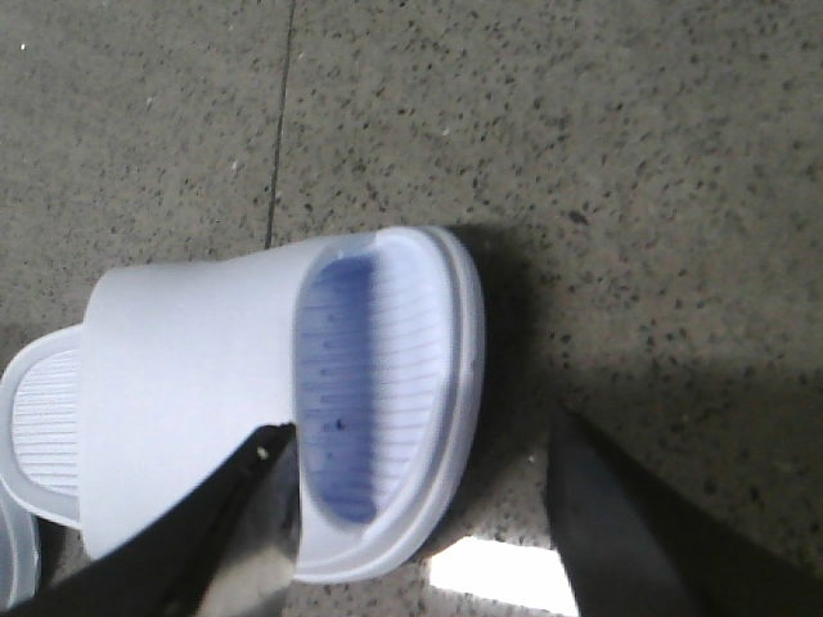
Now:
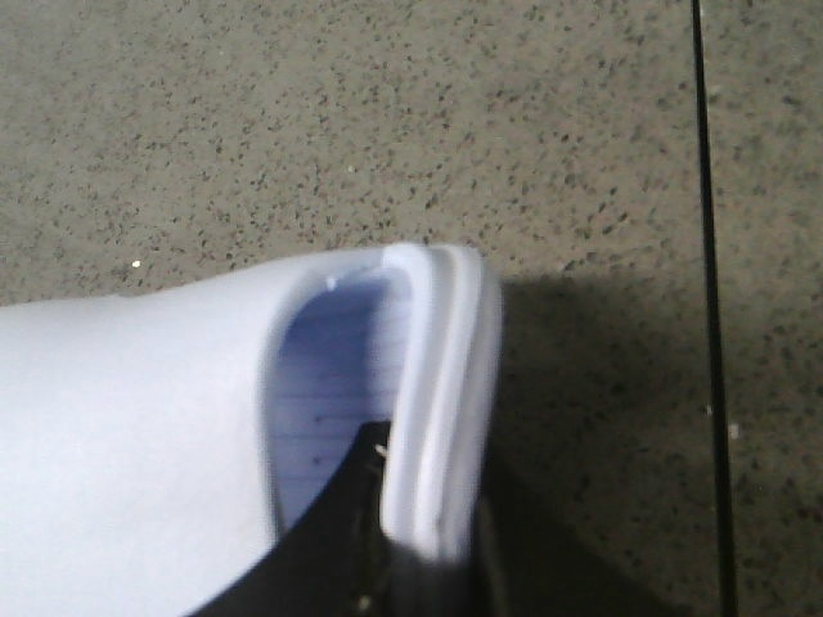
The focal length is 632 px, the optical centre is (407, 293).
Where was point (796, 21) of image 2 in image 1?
[318, 147]
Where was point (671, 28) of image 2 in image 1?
[267, 145]
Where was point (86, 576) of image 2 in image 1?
out of view
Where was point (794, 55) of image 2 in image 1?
[313, 173]
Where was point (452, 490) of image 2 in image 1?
moved
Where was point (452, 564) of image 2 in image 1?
moved
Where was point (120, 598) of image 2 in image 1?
out of view
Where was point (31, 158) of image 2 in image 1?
out of view
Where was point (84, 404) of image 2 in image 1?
out of view
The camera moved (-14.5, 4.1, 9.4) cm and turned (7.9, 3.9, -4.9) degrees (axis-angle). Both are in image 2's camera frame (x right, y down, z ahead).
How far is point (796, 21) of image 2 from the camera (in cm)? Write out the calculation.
Same point in image 1: (318, 147)
Lens distortion: small
With the camera's turn undone = (318, 147) rotated by (-7.9, -3.9, 4.9) degrees = (285, 227)
Disparity in x = 285 - 796 = -511 px
Pixels from centre = 285 - 407 = -122 px
Depth = (focal length * move right - pixels from centre * move ahead) / disparity = (632 * (-14.5) - (-122) * 9.4) / (-511) = (-9164 - (-1146.8)) / (-511) = -8017.2 / (-511) = 15.7 cm
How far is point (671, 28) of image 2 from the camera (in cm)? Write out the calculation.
Same point in image 1: (267, 145)
Lens distortion: small
With the camera's turn undone = (267, 145) rotated by (-7.9, -3.9, 4.9) degrees = (234, 220)
Disparity in x = 234 - 671 = -437 px
Pixels from centre = 234 - 407 = -173 px
Depth = (focal length * move right - pixels from centre * move ahead) / disparity = (632 * (-14.5) - (-173) * 9.4) / (-437) = (-9164 - (-1626.2)) / (-437) = -7537.8 / (-437) = 17.2 cm
